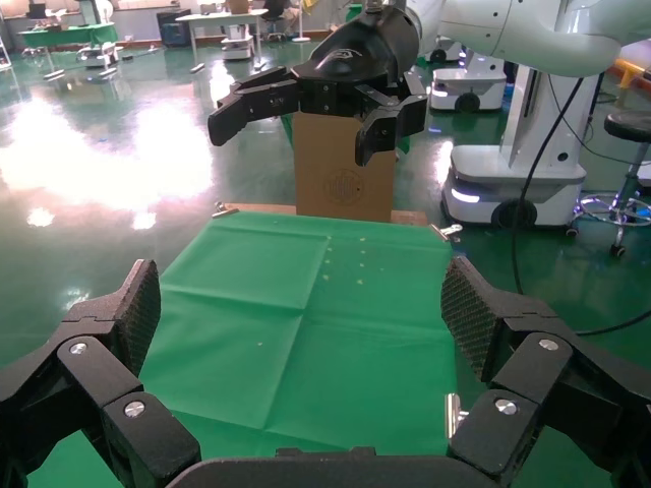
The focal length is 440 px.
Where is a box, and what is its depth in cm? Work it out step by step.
Location: (344, 190)
Edges: (294, 163), (393, 170)
Size in the image = sqrt((393 - 294)^2 + (170 - 163)^2) = 99 px
Actual size ≈ 36.4 cm
Distance = focal length * actual size / size in the image = 440 * 36.4 / 99 = 161.8 cm
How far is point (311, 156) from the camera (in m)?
1.61
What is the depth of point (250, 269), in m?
0.93
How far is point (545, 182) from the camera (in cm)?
194.8
